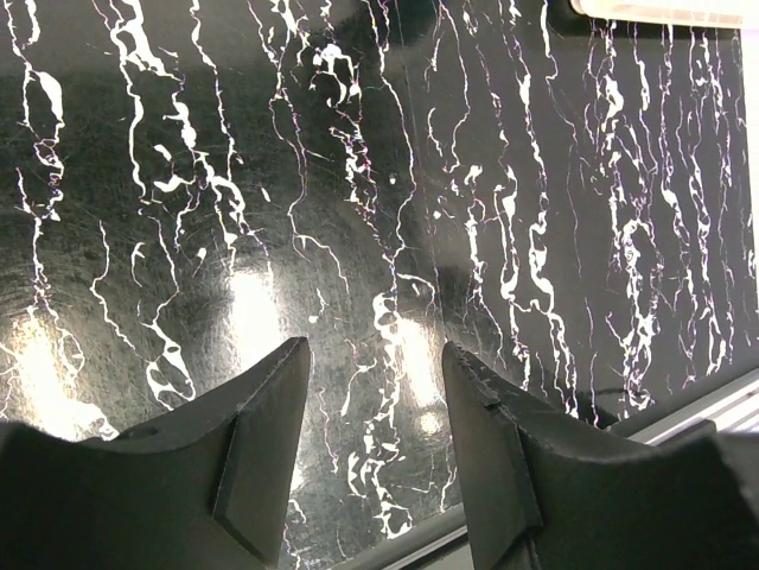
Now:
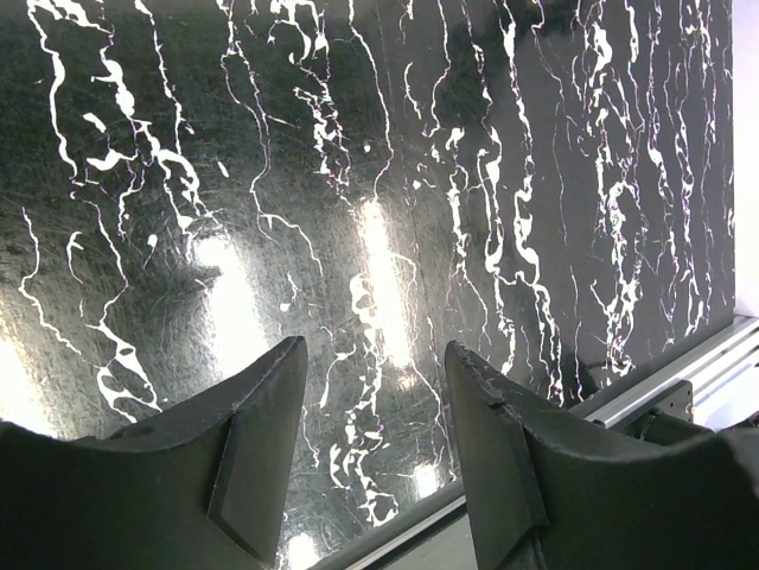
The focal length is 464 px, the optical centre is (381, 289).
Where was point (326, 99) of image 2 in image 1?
[358, 137]
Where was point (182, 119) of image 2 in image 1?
[233, 151]
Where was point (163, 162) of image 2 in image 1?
[215, 186]
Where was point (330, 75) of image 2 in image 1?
[361, 117]
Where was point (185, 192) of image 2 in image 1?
[232, 213]
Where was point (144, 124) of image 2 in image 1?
[202, 154]
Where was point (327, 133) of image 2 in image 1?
[358, 167]
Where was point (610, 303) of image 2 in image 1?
[626, 336]
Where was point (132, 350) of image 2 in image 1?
[177, 349]
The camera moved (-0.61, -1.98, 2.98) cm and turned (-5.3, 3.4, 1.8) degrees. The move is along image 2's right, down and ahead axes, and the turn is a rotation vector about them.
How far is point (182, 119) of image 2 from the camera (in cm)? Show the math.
In image 1: (233, 151)
Lens distortion: small
Without the rotation = (233, 151) rotated by (5.3, -3.4, -1.8) degrees = (191, 105)
Parallax in y = 105 - 119 = -14 px
Pixels from centre = 105 - 289 = -184 px
Depth = (focal length * move down - pixels from centre * move ahead) / parallax = (464 * (-1.98) - (-184) * 2.98) / (-14) = (-918.72 - (-548.32)) / (-14) = -370.4 / (-14) = 26.5 cm
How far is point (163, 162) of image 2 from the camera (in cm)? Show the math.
In image 1: (215, 186)
Lens distortion: small
Without the rotation = (215, 186) rotated by (5.3, -3.4, -1.8) degrees = (174, 143)
Parallax in y = 143 - 162 = -19 px
Pixels from centre = 143 - 289 = -146 px
Depth = (focal length * move down - pixels from centre * move ahead) / parallax = (464 * (-1.98) - (-146) * 2.98) / (-19) = (-918.72 - (-435.08)) / (-19) = -483.64 / (-19) = 25.5 cm
